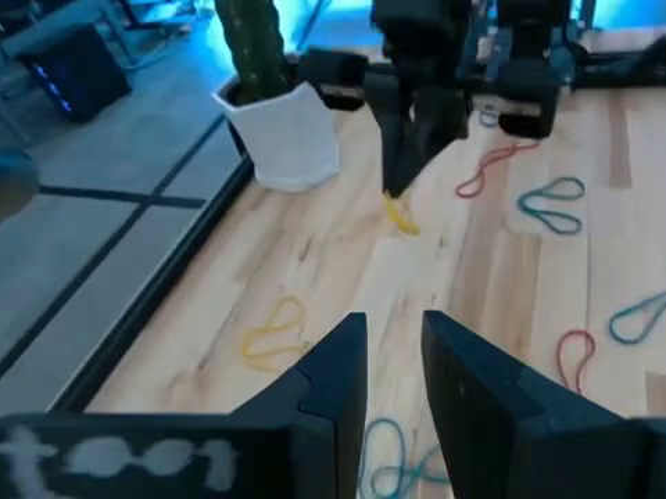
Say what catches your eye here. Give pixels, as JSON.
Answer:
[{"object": "yellow band", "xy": [403, 214]}]

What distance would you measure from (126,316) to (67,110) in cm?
304.3

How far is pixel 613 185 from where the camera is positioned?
0.484 meters

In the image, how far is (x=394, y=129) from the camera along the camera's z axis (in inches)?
12.53

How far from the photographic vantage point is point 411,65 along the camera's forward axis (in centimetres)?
31.8

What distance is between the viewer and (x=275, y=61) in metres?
0.526

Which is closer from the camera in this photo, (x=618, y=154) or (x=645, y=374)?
(x=645, y=374)

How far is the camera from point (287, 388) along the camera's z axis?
68mm

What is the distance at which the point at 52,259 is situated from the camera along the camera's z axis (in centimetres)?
211.7

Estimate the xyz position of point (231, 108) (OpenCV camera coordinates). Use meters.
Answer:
(-0.119, -0.166, 0.536)

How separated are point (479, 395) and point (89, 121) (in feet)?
11.686

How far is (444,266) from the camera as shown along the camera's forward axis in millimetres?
464

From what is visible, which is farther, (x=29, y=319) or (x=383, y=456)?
(x=29, y=319)

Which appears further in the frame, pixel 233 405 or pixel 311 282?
pixel 311 282

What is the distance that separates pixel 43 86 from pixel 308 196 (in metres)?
3.051

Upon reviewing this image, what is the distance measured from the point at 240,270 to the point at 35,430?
0.507 m

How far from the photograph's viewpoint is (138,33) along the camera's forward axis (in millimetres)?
4025

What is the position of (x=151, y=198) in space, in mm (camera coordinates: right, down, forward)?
(-889, -250, 2262)
